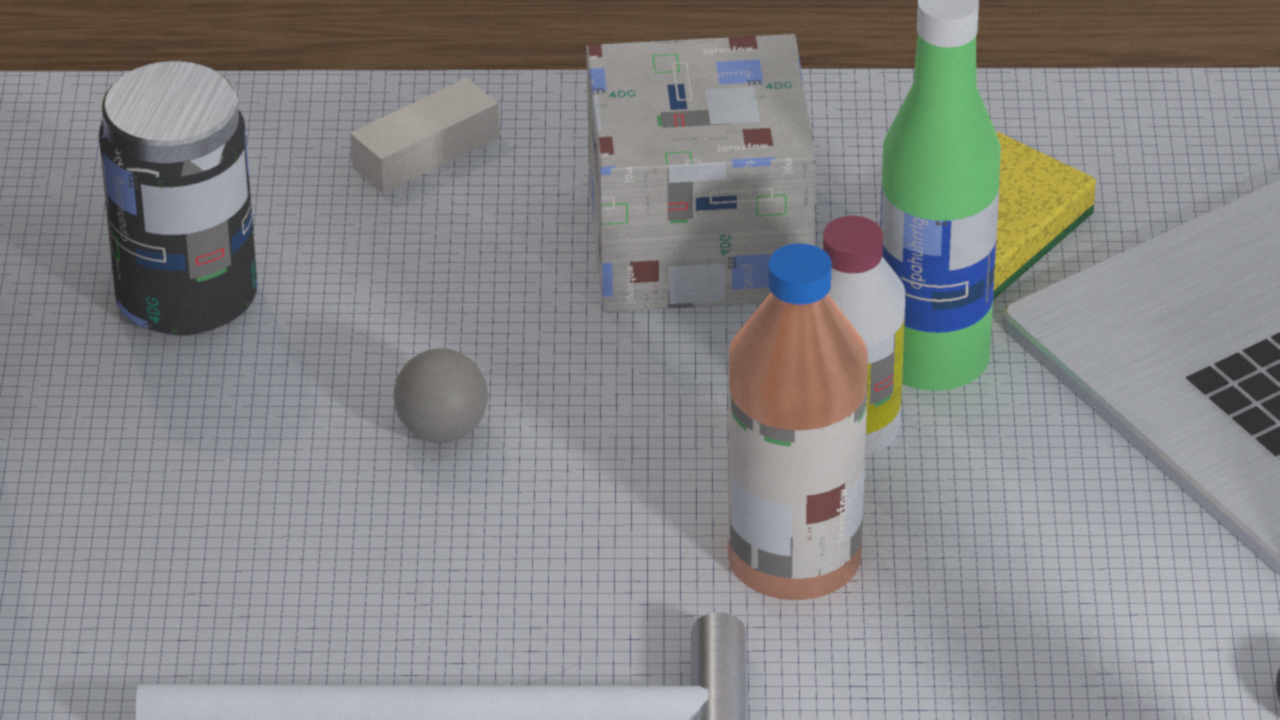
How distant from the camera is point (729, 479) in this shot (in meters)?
2.41

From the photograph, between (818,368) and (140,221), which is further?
(140,221)

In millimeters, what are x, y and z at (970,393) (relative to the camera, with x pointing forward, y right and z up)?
(2539, 172, -17)

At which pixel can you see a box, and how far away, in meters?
(697,168), 2.529 meters

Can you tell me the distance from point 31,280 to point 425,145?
228 mm

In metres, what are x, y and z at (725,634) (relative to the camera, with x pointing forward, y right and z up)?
(2.369, 0.042, -0.133)

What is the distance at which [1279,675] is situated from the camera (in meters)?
2.34

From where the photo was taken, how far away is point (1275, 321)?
8.407 feet

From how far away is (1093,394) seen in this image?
8.275 ft

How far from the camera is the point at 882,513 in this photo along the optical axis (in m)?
2.47

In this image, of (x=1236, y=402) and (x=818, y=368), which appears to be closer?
(x=818, y=368)

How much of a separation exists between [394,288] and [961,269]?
12.52 inches

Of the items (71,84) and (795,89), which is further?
(71,84)

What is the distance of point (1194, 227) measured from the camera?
8.600ft

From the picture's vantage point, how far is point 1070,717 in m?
2.36

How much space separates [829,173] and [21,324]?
450 mm

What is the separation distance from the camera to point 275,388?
2546mm

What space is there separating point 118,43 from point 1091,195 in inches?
65.58

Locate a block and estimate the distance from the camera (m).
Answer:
[424,135], 2.666 m
